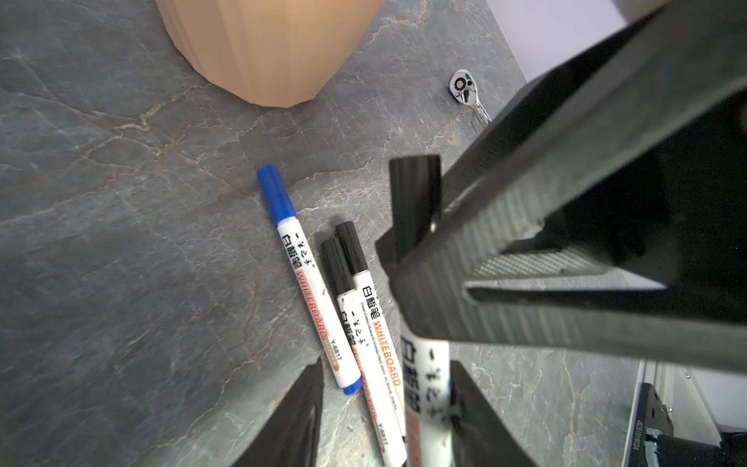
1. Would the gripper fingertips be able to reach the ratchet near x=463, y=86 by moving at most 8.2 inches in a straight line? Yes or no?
no
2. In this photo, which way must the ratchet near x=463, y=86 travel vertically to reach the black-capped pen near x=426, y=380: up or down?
down
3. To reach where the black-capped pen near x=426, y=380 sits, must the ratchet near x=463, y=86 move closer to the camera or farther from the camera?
closer
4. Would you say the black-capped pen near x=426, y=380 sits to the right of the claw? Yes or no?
yes
